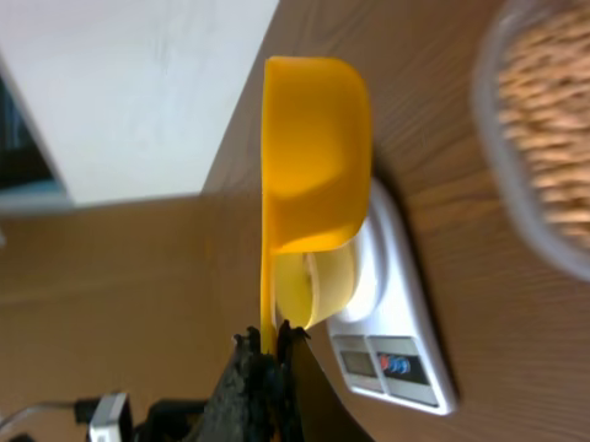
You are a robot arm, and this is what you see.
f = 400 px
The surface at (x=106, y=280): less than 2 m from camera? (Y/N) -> Y
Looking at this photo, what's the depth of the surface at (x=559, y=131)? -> The surface at (x=559, y=131) is at a depth of 0.153 m.
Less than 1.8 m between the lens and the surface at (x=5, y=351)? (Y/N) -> Y
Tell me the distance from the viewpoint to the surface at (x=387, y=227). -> The camera sees the surface at (x=387, y=227) at a depth of 0.328 m.
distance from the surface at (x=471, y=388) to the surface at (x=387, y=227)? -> The real-world distance between the surface at (x=471, y=388) and the surface at (x=387, y=227) is approximately 0.131 m.
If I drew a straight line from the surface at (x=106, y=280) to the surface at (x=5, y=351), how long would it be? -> Measured in 3D, the distance from the surface at (x=106, y=280) to the surface at (x=5, y=351) is 0.279 m.
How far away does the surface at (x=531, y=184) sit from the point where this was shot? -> The camera sees the surface at (x=531, y=184) at a depth of 0.161 m.
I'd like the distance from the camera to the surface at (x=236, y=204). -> From the viewpoint of this photo, the surface at (x=236, y=204) is 0.807 m away.
